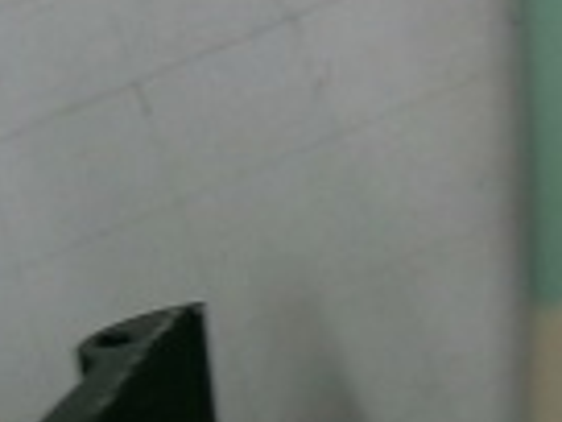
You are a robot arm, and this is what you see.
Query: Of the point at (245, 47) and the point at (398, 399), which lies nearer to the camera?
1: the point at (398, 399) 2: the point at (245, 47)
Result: 1
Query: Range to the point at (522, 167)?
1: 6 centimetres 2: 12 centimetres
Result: 2
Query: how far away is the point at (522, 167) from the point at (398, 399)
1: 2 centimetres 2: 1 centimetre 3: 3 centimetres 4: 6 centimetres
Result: 3
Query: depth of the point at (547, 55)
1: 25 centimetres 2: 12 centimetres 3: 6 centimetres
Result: 2
